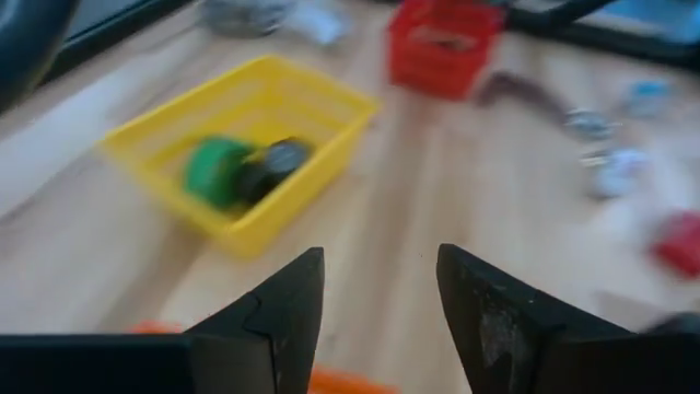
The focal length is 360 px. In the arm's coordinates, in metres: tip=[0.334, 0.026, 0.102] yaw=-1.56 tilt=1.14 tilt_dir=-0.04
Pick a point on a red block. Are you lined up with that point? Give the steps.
Red block: pixel (676, 250)
Going straight down, the gripper lands at: (349, 384)
Gap right in the image ≈ 0.244 m
Gap up in the image ≈ 0.096 m
Image right, in the arm's axes = (cos(yaw), sin(yaw)) = (cos(-1.56), sin(-1.56)) = (0.011, -1.000)
Image up, in the arm's axes = (-sin(yaw), cos(yaw)) = (1.000, 0.011)
Move = gap right * image right + gap up * image up = 0.244 * (0.011, -1.000) + 0.096 * (1.000, 0.011) = (0.099, -0.243) m
New position = tip + move = (0.334, 0.026) + (0.099, -0.243) = (0.433, -0.217) m
Length of the move = sqrt(0.099^2 + (-0.243)^2) = 0.262 m
Lined up (within 0.02 m)? 0.262 >= 0.02, so no
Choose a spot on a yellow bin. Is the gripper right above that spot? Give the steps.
Yellow bin: pixel (270, 102)
Going straight down, the gripper lands at: (349, 384)
Gap right in the image ≈ -0.074 m
Gap up in the image ≈ 0.213 m
Image right, in the arm's axes = (cos(yaw), sin(yaw)) = (cos(-1.56), sin(-1.56)) = (0.011, -1.000)
Image up, in the arm's axes = (-sin(yaw), cos(yaw)) = (1.000, 0.011)
Move = gap right * image right + gap up * image up = -0.074 * (0.011, -1.000) + 0.213 * (1.000, 0.011) = (0.212, 0.076) m
New position = tip + move = (0.334, 0.026) + (0.212, 0.076) = (0.546, 0.102) m
Length of the move = sqrt(0.212^2 + 0.076^2) = 0.225 m
Lined up (within 0.02 m)? 0.225 >= 0.02, so no
